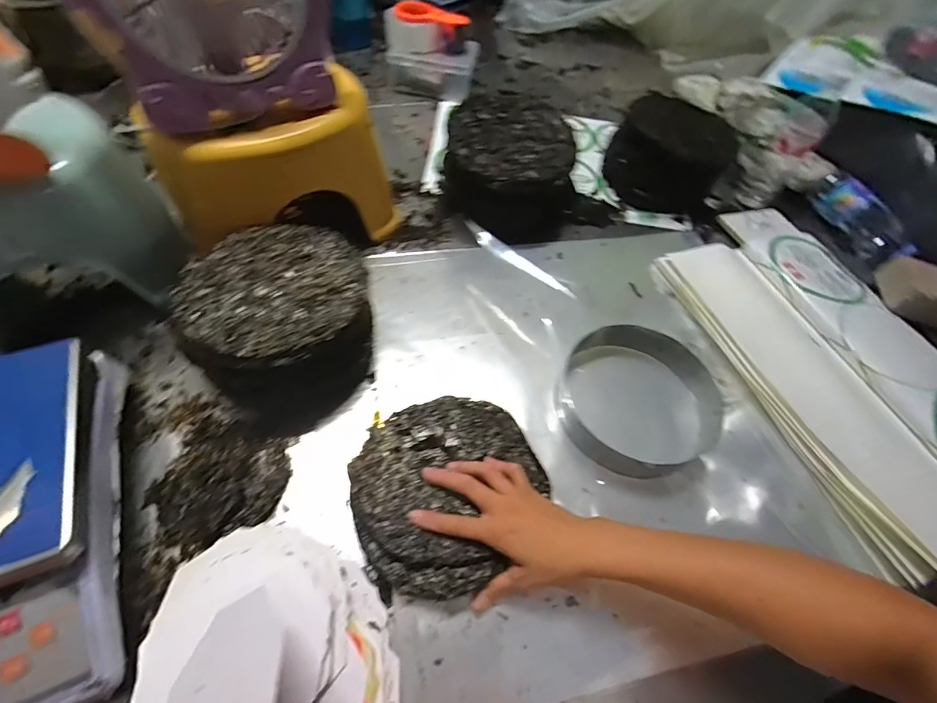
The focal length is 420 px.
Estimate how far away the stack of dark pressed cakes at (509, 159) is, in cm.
69.8
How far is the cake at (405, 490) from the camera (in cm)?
45.0
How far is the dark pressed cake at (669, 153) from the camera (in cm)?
77.3
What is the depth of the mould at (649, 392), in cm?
51.8
